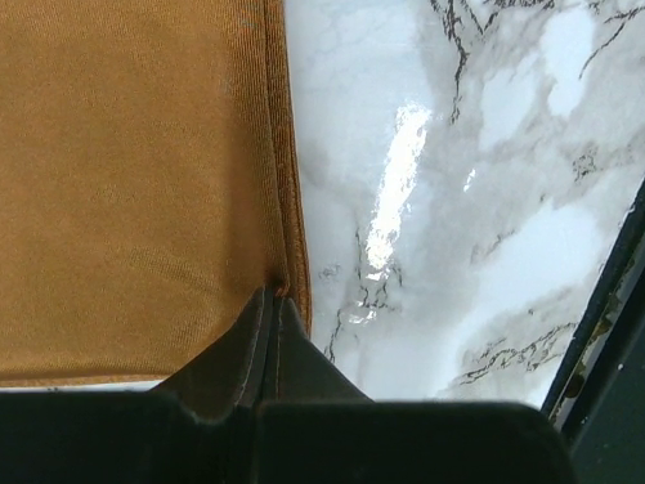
Pick the nearer of the surface at x=130, y=14 and the surface at x=484, y=205. Tell me briefly. Pretty sure it's the surface at x=130, y=14.
Would you say the surface at x=380, y=363 or the surface at x=122, y=39 is farther from the camera? Tell me briefly. The farther one is the surface at x=380, y=363.
Looking at this photo, what's the depth of the surface at x=483, y=7? Tell me briefly. Around 13.2 cm.
